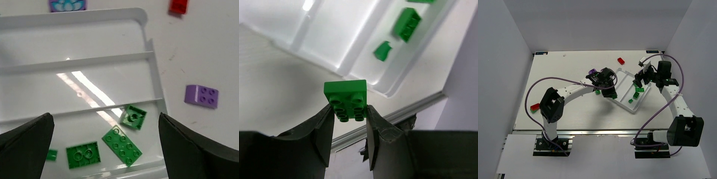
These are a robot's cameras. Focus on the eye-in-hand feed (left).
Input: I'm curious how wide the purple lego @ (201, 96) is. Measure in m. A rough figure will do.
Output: 0.03 meters
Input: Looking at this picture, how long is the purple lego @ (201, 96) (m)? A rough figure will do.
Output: 0.06 meters
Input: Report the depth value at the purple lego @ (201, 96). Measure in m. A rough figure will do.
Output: 0.34 meters
